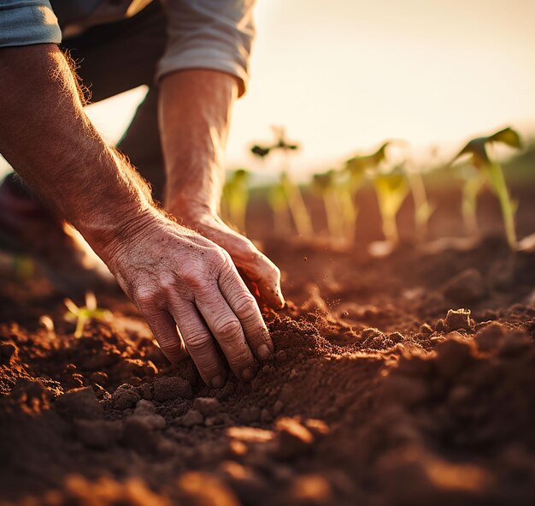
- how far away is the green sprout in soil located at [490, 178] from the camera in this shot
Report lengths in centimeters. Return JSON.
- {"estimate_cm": 106.6}
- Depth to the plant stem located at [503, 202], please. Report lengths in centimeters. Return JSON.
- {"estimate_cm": 105.0}
